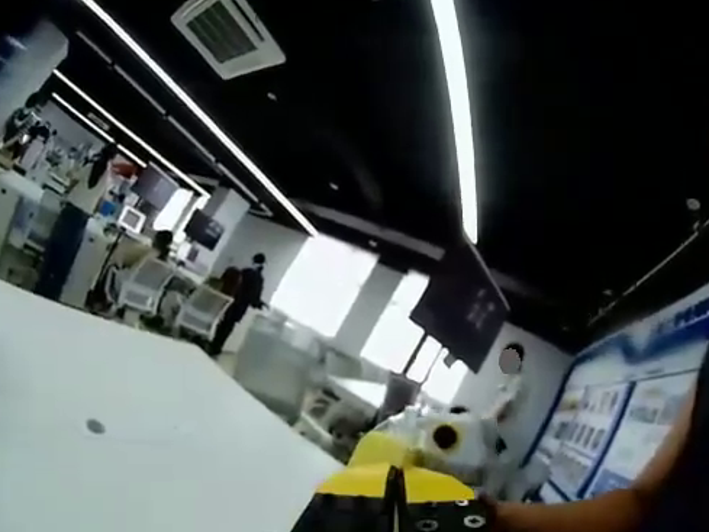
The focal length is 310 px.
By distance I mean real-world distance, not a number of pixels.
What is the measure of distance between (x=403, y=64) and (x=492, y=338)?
200.1 cm

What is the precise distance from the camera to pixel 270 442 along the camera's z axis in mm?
738

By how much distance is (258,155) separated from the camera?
4.42 m

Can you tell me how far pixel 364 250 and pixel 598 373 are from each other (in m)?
4.40

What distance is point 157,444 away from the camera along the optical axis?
44.0 centimetres

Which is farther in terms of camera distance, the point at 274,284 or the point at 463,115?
the point at 274,284

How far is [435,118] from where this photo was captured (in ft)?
7.60

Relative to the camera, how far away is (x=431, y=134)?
252.8 cm

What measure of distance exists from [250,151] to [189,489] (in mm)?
4787

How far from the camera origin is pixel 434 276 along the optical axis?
0.91 m

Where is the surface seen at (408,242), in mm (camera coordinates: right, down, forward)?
(781, -348, 4485)

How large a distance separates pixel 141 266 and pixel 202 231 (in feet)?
4.24

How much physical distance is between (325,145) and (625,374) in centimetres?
395.6

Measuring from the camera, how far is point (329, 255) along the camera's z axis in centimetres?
591.0

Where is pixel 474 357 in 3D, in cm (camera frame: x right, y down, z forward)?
(50.7, 37.9, 118.5)

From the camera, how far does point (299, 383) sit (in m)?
1.63

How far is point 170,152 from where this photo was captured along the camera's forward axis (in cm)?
559.6

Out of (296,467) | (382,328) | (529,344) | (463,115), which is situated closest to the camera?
(296,467)

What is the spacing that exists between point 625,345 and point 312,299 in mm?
4925

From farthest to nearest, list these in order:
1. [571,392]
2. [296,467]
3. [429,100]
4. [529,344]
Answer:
[529,344] > [571,392] > [429,100] > [296,467]

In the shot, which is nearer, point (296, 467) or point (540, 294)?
point (296, 467)

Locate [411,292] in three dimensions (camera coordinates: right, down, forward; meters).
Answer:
(0.973, 0.447, 5.224)

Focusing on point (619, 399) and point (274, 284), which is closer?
point (619, 399)
